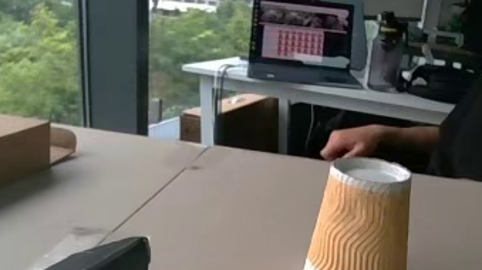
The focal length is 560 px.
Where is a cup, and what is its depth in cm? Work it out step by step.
Position in the image: (356, 265)
Endpoints: (315, 231), (407, 235)
Size in the image = √((407 − 315)² + (235 − 231)²) = 92 px
Actual size ≈ 6.0 cm
Distance from the camera = focal length × actual size / size in the image = 560 × 6.0 / 92 = 36.5 cm
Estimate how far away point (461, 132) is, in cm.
105.9
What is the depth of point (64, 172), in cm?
54.9
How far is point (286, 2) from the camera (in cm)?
156.3
